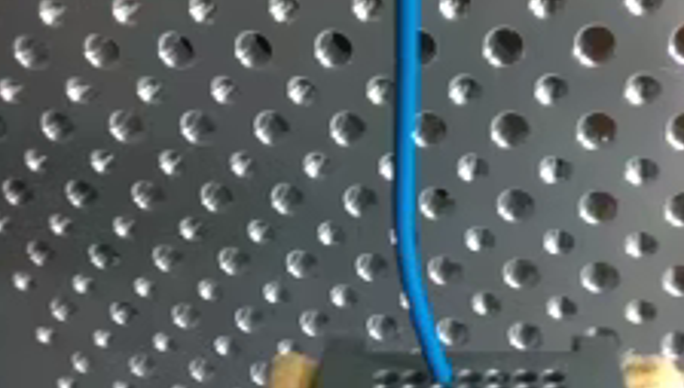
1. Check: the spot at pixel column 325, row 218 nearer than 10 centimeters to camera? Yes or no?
no
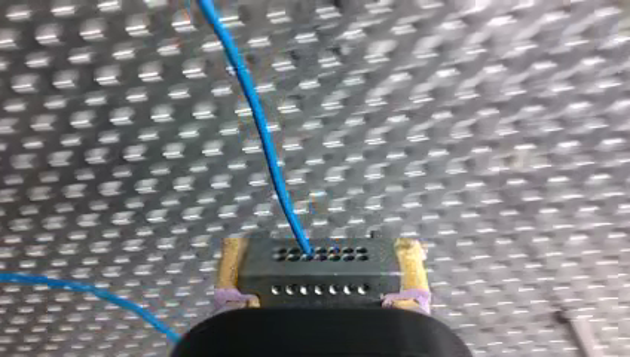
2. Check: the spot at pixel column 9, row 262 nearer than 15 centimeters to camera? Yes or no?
no
